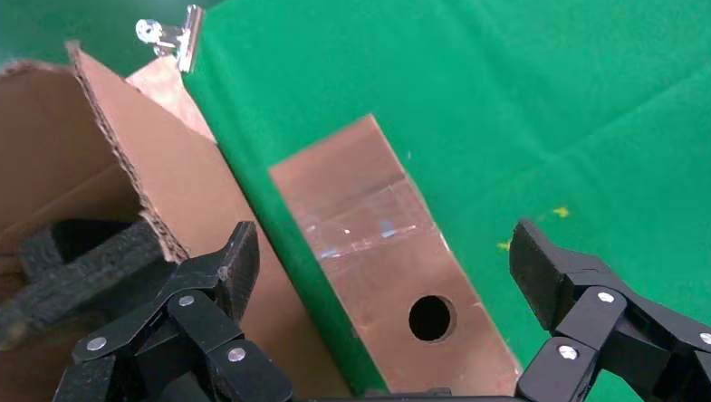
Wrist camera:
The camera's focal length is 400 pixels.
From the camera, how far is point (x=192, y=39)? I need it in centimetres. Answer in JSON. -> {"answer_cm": 40.1}
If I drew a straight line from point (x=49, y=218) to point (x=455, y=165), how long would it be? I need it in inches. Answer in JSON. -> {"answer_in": 14.7}
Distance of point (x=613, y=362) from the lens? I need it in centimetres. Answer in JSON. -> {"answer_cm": 10.2}
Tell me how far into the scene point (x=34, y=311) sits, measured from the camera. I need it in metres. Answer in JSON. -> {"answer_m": 0.317}
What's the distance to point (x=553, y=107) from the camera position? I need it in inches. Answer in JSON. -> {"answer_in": 15.8}
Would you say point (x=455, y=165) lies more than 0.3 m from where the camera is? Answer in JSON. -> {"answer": true}
